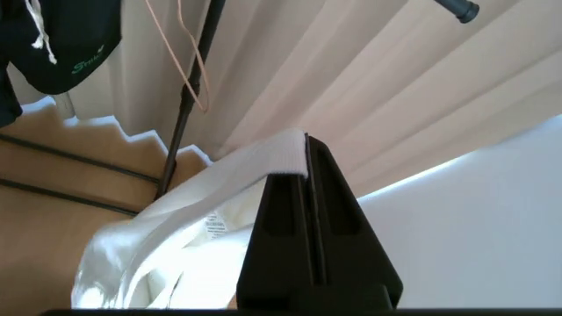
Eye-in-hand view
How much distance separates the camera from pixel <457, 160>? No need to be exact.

111 centimeters

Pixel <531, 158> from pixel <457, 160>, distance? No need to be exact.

25 centimeters

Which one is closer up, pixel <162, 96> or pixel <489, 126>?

pixel <489, 126>

